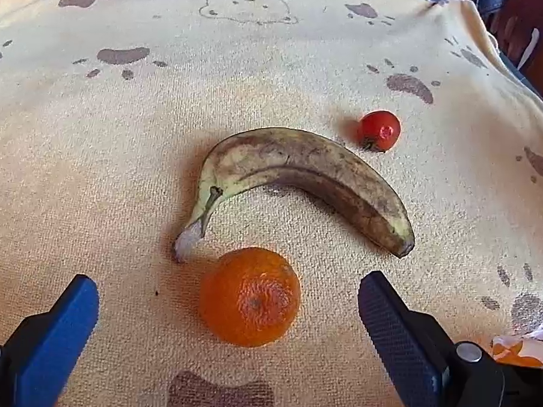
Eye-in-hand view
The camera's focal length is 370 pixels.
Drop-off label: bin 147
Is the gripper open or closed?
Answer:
It is open.
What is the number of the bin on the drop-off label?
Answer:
The drop-off label says bin 147.
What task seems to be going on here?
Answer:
The gripper seems to be about to pick up the orange fruit.
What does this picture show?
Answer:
A gripper reaches over a pale cloth with paw prints, on which lie a browned banana, an orange citrus fruit and a small red tomato.
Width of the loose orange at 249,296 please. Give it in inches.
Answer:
1.6
